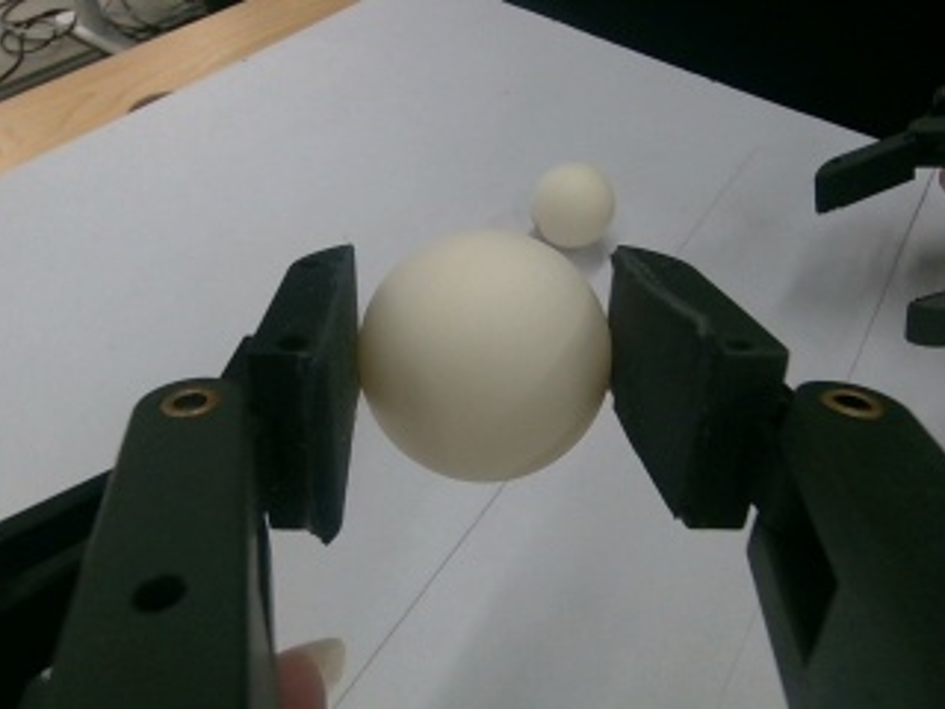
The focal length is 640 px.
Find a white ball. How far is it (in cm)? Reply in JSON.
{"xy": [574, 199], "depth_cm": 29.1}
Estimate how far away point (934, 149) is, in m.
0.266
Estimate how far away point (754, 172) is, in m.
0.375
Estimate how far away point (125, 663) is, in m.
0.046
